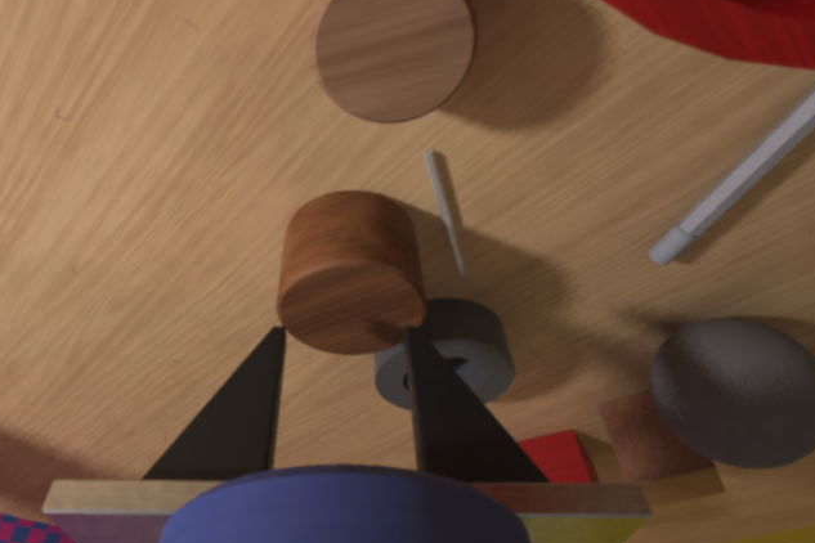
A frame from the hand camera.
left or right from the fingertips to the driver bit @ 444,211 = Right.
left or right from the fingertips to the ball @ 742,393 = Right.
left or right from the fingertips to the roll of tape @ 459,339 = Right.
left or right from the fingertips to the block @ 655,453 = Right.
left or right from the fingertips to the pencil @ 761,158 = Right.
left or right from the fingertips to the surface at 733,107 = Right.
